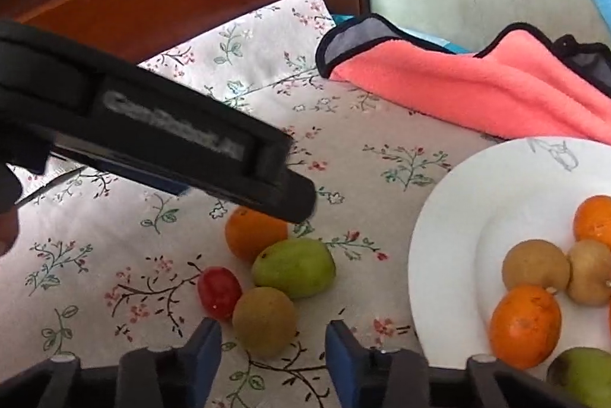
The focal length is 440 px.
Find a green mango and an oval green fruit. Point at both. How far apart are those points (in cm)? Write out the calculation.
Green mango: at (295, 266), depth ~ 18.6 cm
Oval green fruit: at (592, 376), depth ~ 11.9 cm
Gap in the image plane ~ 10.9 cm
Depth gap = 18.6 - 11.9 = 6.7 cm
Total distance = sqrt(gap in the image plane**2 + depth gap**2) = sqrt(10.9**2 + 6.7**2) = 12.8 cm
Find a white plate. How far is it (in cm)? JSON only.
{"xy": [516, 191], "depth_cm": 20.9}
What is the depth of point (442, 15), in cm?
37.0
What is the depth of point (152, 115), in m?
0.091
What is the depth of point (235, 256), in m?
0.221
